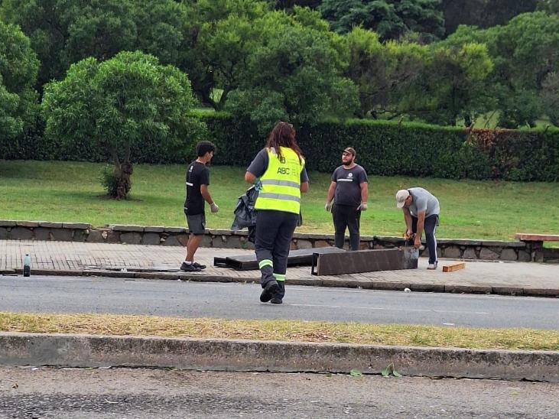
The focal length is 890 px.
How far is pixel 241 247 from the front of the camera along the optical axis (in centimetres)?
1707

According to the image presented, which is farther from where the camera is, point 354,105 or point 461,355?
point 354,105

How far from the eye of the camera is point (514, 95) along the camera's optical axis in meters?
45.9

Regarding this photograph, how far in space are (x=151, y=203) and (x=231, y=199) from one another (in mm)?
3741

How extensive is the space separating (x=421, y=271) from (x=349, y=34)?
1200 inches

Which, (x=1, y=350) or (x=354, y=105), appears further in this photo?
(x=354, y=105)

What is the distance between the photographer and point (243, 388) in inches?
228

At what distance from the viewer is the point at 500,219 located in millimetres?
27047

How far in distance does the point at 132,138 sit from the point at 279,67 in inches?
535

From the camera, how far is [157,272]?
12.4 metres

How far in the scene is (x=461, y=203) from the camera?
34.4 m

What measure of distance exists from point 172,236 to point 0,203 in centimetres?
776

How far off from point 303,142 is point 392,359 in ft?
111

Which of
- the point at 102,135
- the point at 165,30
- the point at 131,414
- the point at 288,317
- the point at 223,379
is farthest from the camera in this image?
the point at 165,30

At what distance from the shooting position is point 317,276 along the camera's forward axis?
42.2ft

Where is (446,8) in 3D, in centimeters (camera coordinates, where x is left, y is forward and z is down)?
(-1287, 6856, -1556)

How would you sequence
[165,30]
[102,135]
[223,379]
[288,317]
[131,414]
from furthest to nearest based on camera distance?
[165,30], [102,135], [288,317], [223,379], [131,414]

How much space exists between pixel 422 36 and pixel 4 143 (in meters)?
30.0

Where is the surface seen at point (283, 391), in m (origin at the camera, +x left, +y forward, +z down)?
(-0.02, 5.76, 1.18)

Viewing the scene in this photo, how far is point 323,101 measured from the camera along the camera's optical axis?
37.2 metres

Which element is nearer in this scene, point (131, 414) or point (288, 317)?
point (131, 414)

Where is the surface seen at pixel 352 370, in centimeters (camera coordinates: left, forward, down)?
(-52, 631, 114)

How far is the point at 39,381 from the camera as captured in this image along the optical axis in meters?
5.74
